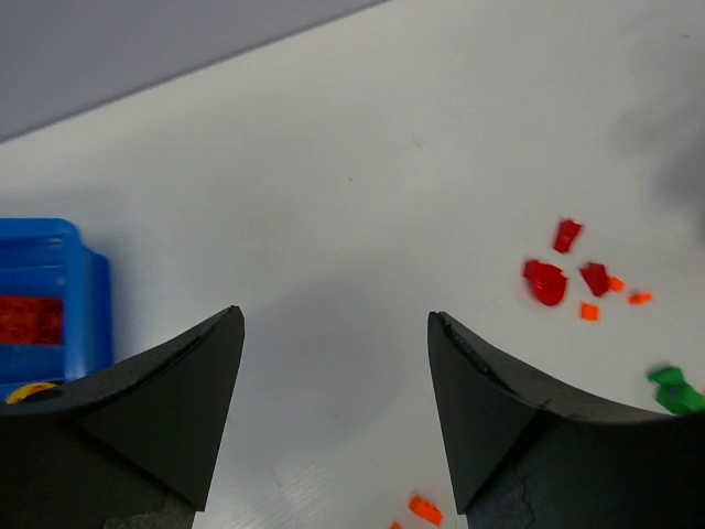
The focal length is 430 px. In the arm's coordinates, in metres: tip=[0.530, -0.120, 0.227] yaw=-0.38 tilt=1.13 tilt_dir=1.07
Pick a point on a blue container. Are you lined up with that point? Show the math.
Blue container: pixel (45, 259)
Spot straight below the gripper: (276, 345)
Offset right in the image ≈ -0.160 m
Offset up in the image ≈ 0.050 m
Image right, in the arm's axes = (cos(yaw), sin(yaw)) = (cos(-0.38), sin(-0.38)) = (0.929, -0.371)
Image up, in the arm's axes = (-sin(yaw), cos(yaw)) = (0.371, 0.929)
Move = offset right · image right + offset up · image up = -0.160 · (0.929, -0.371) + 0.050 · (0.371, 0.929) = (-0.130, 0.106) m
Goal = tip + move = (0.530, -0.120) + (-0.130, 0.106) = (0.400, -0.014) m
Length of the move = √((-0.130)² + 0.106²) = 0.168 m
Lined up (within 0.02 m)? 0.168 ≥ 0.02, so no
